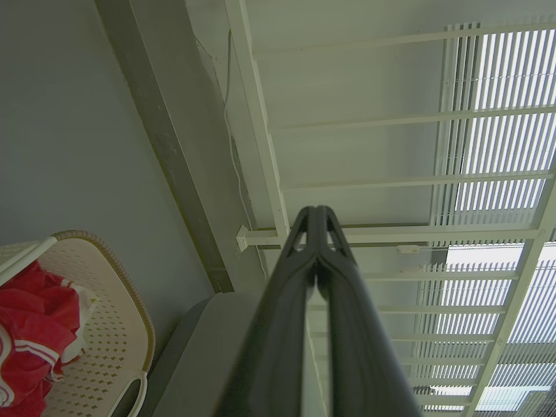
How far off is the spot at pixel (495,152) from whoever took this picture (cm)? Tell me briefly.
The distance from the camera to the spot at pixel (495,152) is 79.3cm.

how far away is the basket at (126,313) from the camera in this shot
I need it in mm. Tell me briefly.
The camera sees the basket at (126,313) at a depth of 501mm.

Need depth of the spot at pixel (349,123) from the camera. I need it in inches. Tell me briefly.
In this image, the depth of the spot at pixel (349,123) is roughly 29.7in.

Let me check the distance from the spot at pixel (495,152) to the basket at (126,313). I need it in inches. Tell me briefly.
The distance from the spot at pixel (495,152) to the basket at (126,313) is 40.2in.

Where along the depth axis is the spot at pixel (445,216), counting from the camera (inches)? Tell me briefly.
Along the camera's viewing axis, the spot at pixel (445,216) is 37.4in out.

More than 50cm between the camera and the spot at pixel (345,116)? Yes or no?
Yes.

